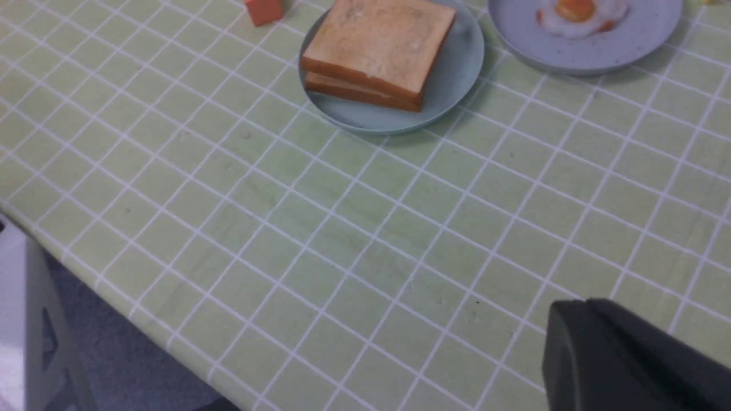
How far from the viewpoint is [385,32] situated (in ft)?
1.62

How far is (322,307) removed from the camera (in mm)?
434

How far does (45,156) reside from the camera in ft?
1.77

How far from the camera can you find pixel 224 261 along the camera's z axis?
0.46 meters

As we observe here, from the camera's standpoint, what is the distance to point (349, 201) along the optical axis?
47.5 cm

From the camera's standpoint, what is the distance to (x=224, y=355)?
426 mm

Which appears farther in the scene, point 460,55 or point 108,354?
point 108,354

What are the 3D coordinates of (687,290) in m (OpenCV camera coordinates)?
(0.241, 0.059, 0.404)

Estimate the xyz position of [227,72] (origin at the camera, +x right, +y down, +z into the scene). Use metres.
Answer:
(-0.161, -0.154, 0.562)

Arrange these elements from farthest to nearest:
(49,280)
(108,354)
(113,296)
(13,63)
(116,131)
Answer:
1. (108,354)
2. (13,63)
3. (116,131)
4. (49,280)
5. (113,296)

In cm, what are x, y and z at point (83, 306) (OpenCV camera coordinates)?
(-72.1, 22.7, 128.2)

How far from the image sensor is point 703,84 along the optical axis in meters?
0.48

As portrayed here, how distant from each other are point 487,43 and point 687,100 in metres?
0.19

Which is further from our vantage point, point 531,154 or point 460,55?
point 460,55

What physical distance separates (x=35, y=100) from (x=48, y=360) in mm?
288

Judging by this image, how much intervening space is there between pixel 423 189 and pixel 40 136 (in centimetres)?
41.4

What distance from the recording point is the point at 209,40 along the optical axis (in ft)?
1.92

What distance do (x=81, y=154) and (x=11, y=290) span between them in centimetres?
15.0

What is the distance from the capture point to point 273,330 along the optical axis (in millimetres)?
431

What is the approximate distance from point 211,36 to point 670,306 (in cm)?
52.9

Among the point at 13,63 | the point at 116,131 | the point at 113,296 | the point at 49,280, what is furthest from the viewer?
the point at 13,63

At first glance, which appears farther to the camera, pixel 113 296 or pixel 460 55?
pixel 460 55

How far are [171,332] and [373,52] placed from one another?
12.09 inches
